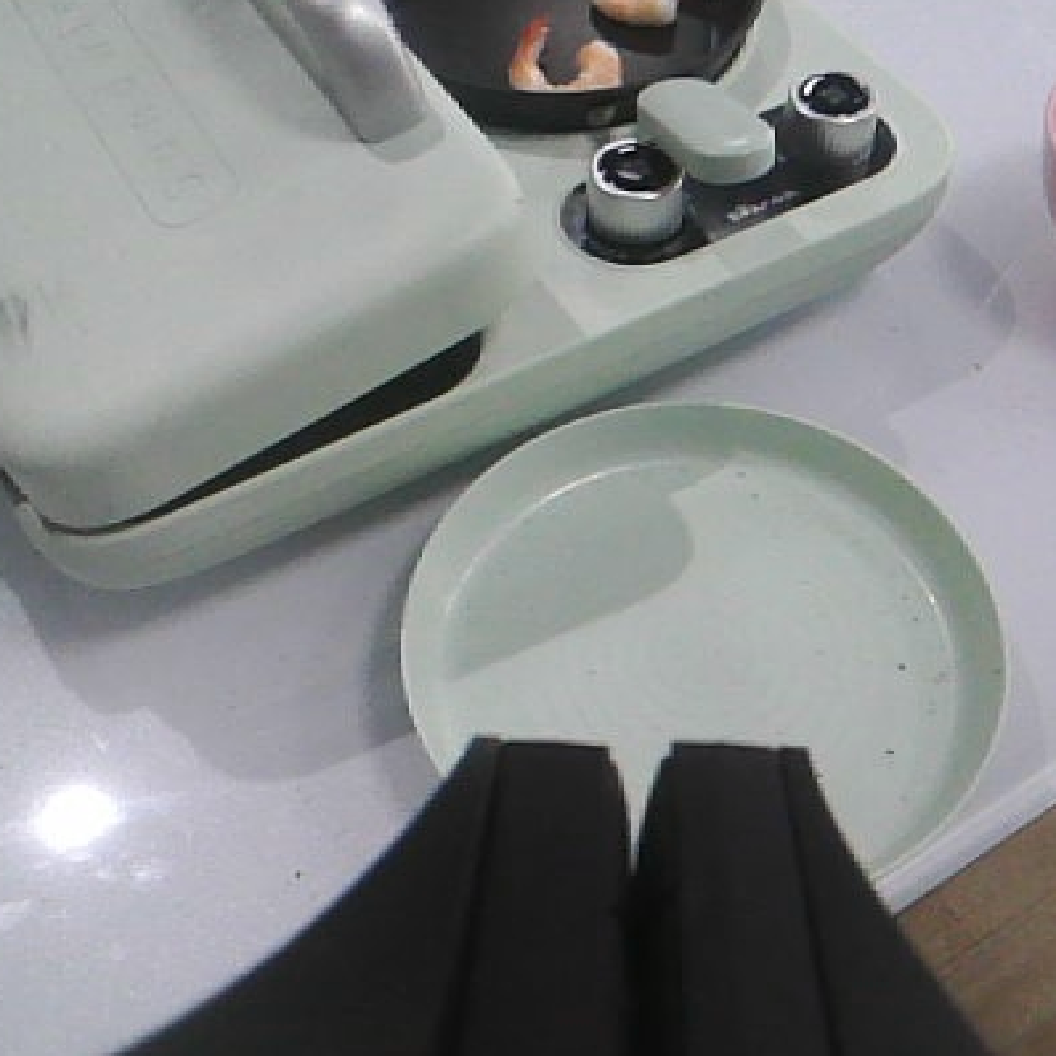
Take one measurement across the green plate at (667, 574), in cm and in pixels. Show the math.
Actual span: about 18.7 cm
Edge pixels: (424, 548), (1005, 686)
Span in the image = sqrt((1005 - 424)^2 + (686 - 548)^2) = 597 px
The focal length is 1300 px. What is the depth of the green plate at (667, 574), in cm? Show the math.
Depth = focal length * actual span / span in the image = 1300 * 18.7 / 597 = 40.7 cm
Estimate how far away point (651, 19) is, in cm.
53.0
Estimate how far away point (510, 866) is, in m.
0.096
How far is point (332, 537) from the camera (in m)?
0.443
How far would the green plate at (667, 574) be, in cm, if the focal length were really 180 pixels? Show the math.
Depth = focal length * actual span / span in the image = 180 * 18.7 / 597 = 5.6 cm
